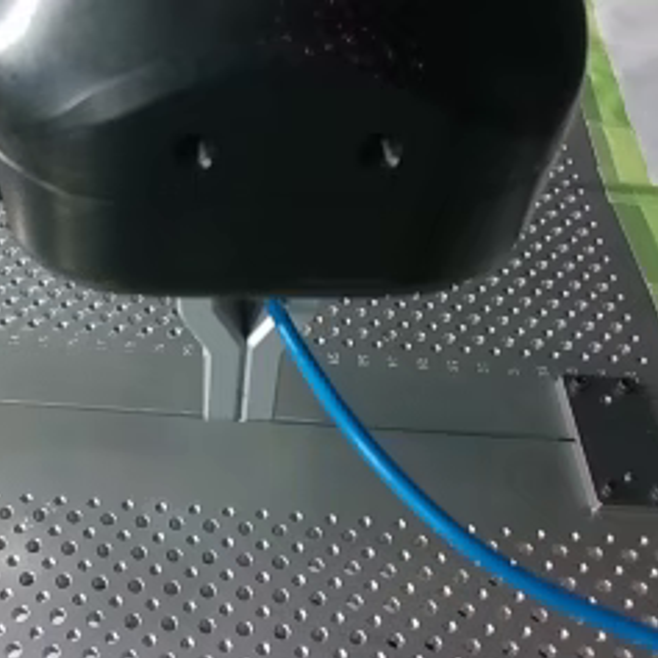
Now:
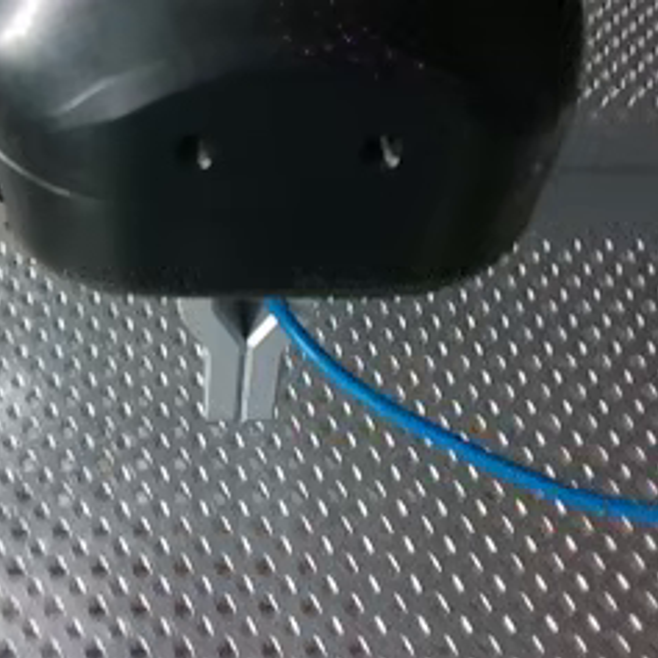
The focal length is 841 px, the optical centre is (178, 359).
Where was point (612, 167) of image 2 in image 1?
[459, 430]
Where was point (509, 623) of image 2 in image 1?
out of view
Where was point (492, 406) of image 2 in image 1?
out of view
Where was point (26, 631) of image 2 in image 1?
out of view
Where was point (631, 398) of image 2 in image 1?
out of view
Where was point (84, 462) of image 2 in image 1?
out of view
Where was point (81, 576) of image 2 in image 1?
out of view
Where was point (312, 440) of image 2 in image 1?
out of view
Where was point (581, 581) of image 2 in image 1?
out of view
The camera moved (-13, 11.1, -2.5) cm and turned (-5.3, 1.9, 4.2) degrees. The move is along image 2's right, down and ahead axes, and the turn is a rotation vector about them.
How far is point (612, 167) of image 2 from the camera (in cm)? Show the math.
Match in image 1: (459, 430)
Lens distortion: small
With the camera's turn undone = (459, 430) rotated by (5.3, -1.9, -4.2) degrees = (429, 332)
Parallax in x = 429 - 612 = -183 px
Pixels from centre = 429 - 178 = 251 px
Depth = (focal length × move right - pixels from centre × move ahead) / parallax = (841 × (-13) - 251 × (-2.5)) / (-183) = (-10933 - (-627.5)) / (-183) = -10305.5 / (-183) = 56.3 cm
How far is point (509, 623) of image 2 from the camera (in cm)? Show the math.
Match in image 1: out of view, so can't triangulate
Estimated depth ≈ 39.6 cm
